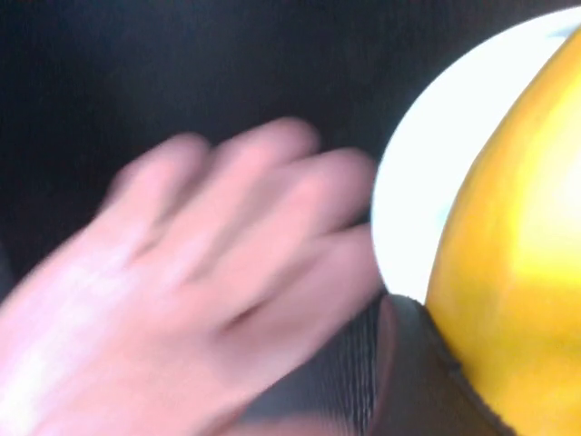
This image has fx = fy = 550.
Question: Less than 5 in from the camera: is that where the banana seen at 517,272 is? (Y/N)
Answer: Y.

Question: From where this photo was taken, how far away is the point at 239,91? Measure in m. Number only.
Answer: 0.304

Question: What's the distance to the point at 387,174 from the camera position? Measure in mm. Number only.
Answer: 290

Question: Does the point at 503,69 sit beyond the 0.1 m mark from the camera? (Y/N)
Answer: Y.

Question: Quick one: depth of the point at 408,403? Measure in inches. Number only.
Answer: 2.7

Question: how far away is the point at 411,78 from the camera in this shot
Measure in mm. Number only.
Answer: 279

